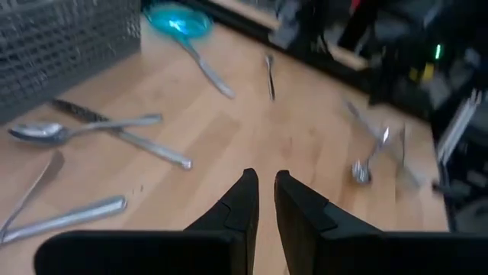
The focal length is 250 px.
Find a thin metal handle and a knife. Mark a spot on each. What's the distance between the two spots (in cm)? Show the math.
Thin metal handle: pixel (145, 143), depth ~ 35.0 cm
Knife: pixel (81, 113), depth ~ 35.4 cm
Difference across the image ~ 10.4 cm
Depth difference = 35.4 - 35.0 = 0.4 cm
Total distance = sqrt(difference across the image**2 + depth difference**2) = sqrt(10.4**2 + 0.4**2) = 10.4 cm
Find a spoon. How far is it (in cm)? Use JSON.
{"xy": [43, 133], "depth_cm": 30.0}
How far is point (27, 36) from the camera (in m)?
0.287
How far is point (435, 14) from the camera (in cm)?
34.4
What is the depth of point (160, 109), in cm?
40.1
